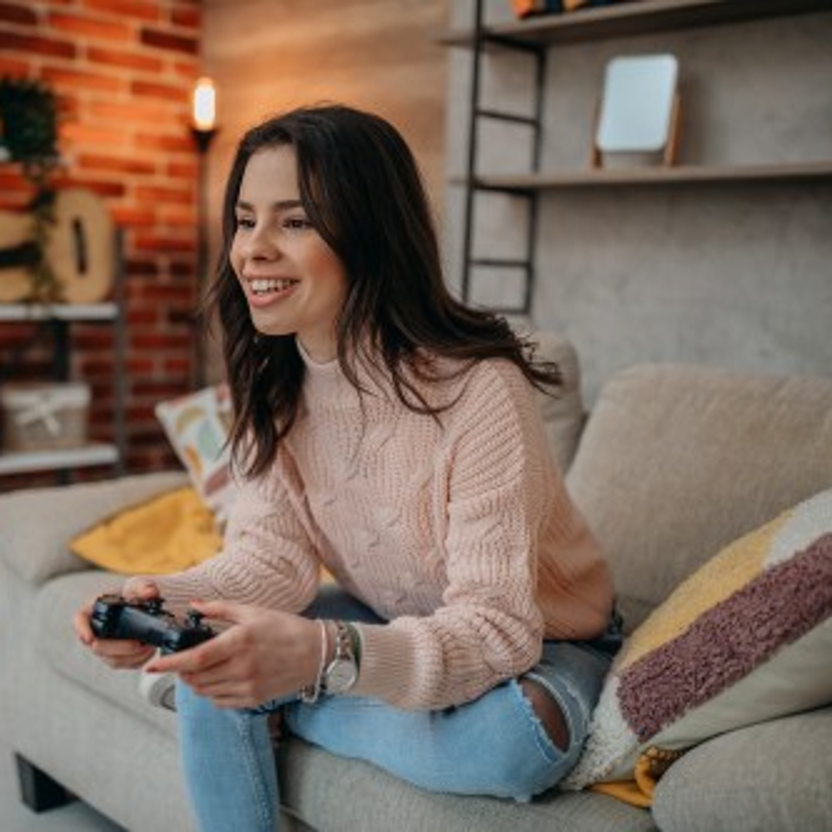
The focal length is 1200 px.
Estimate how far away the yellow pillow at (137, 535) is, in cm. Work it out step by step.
Edges: (83, 559), (209, 507)
Physical size ~ 24.6 cm
Apparent size = sqrt((209 - 83)**2 + (559 - 507)**2) = 136 px
Depth = focal length * physical size / apparent size = 1200 * 24.6 / 136 = 217.1 cm
